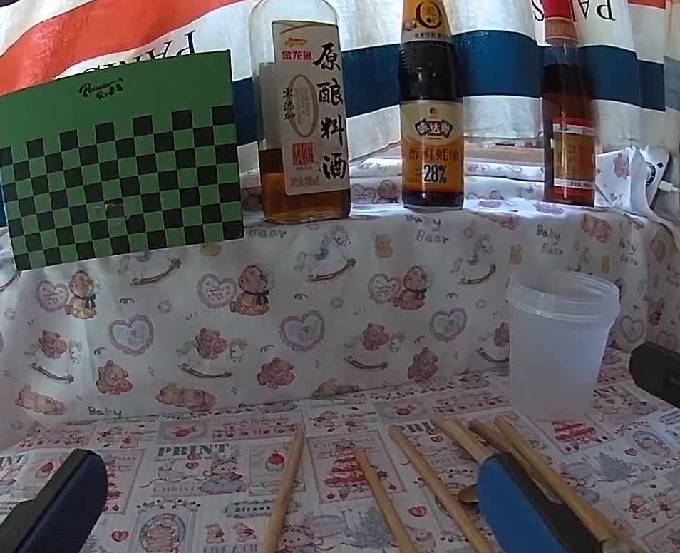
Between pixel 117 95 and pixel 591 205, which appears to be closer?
pixel 117 95

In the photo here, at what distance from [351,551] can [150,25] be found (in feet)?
1.520

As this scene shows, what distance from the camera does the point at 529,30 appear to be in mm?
372

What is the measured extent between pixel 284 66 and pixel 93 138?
0.148 metres

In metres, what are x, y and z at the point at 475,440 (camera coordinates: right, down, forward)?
(0.094, 0.107, 0.271)

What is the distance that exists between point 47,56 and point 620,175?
2.099 feet

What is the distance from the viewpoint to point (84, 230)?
0.265 metres

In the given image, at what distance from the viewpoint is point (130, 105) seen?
251 millimetres

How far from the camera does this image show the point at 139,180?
0.267 m

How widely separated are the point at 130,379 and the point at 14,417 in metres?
0.128

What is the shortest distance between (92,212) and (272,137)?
0.146m

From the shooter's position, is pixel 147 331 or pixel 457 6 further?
pixel 457 6

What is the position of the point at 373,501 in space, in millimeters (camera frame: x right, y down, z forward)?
(23, 134, 239)

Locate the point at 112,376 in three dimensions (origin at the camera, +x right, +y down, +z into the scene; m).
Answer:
(-0.180, 0.077, 0.308)

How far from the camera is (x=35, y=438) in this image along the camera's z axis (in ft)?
0.940

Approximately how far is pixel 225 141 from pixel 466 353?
0.920ft

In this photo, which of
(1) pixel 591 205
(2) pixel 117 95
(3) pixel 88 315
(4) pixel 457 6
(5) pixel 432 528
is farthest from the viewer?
(1) pixel 591 205

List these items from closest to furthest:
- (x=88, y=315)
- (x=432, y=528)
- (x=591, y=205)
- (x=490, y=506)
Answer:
1. (x=490, y=506)
2. (x=432, y=528)
3. (x=88, y=315)
4. (x=591, y=205)

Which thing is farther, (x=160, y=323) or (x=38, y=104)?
(x=160, y=323)

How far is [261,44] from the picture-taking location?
0.304m

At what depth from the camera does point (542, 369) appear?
12.02 inches

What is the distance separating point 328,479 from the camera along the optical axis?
0.857ft

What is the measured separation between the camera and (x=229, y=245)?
0.316 meters
